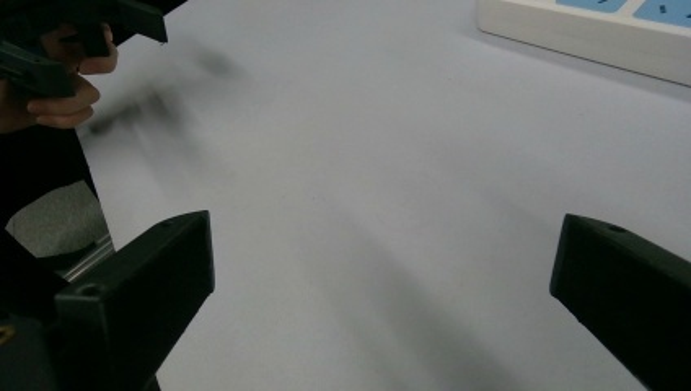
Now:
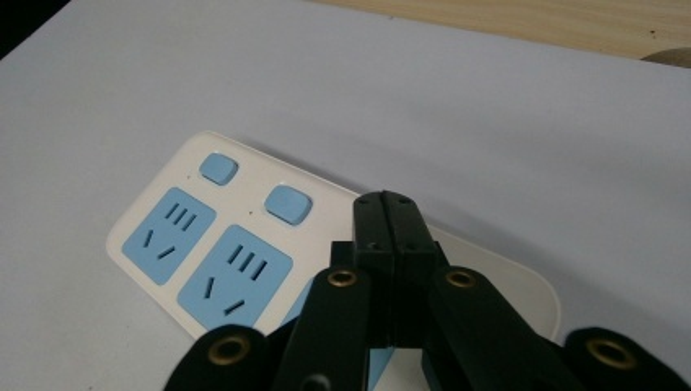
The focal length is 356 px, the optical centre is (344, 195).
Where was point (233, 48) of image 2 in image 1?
out of view
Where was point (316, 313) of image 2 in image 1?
on the gripper
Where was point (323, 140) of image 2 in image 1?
out of view
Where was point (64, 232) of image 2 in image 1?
[385, 22]
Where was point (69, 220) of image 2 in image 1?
[386, 17]
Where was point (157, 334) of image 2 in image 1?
[495, 55]
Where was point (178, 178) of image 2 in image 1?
out of view
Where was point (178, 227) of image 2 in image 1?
out of view
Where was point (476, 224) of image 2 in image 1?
out of view
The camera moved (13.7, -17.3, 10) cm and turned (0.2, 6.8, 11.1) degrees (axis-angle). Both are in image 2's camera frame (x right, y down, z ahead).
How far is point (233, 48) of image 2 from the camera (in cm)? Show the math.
Match in image 1: out of view, so can't triangulate
Estimated depth ≈ 25.0 cm
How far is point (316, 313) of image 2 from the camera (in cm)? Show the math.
Match in image 1: it moves with the camera, so can't triangulate
Estimated depth ≈ 6.2 cm
